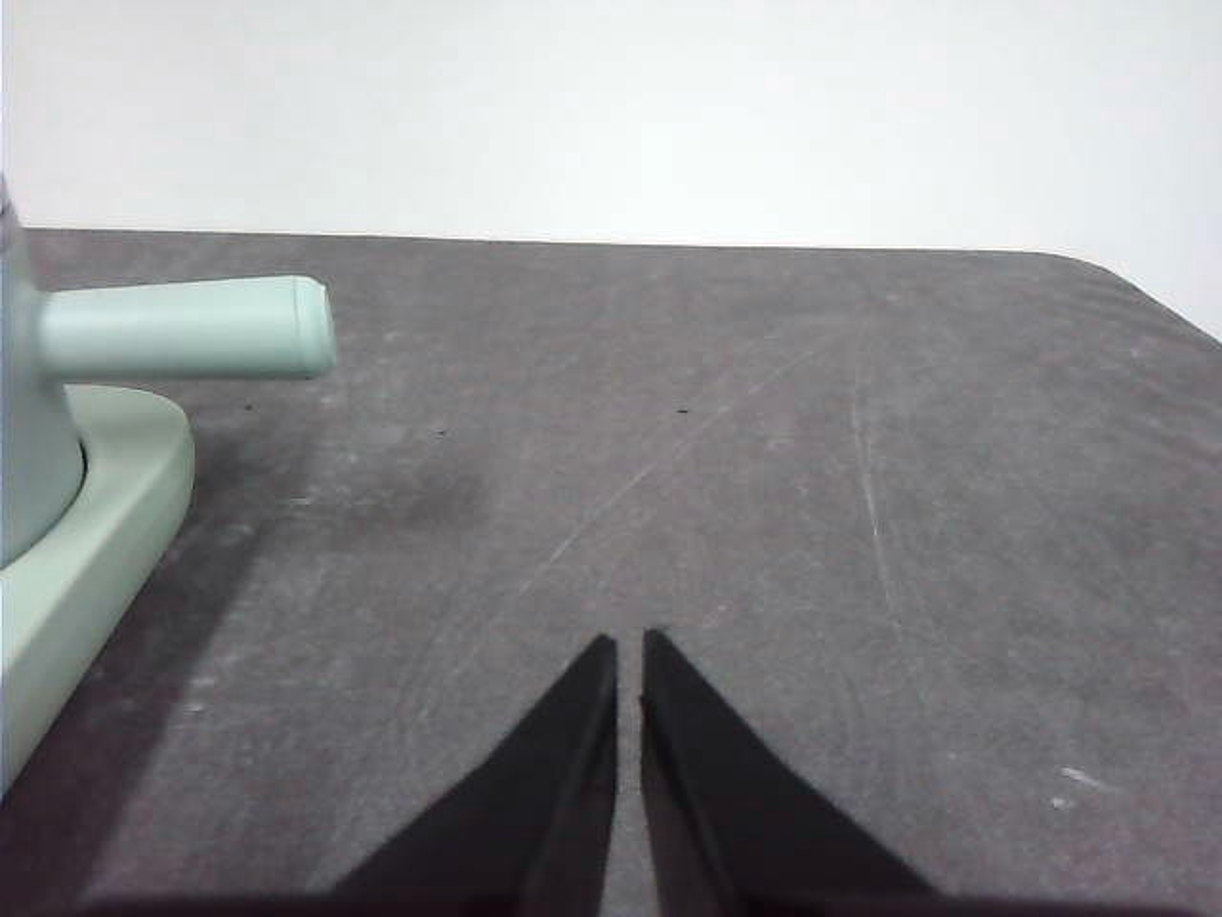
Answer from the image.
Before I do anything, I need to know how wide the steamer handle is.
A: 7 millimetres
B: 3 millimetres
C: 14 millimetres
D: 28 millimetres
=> D: 28 millimetres
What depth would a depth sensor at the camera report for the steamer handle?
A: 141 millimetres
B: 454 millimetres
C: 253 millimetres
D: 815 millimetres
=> C: 253 millimetres
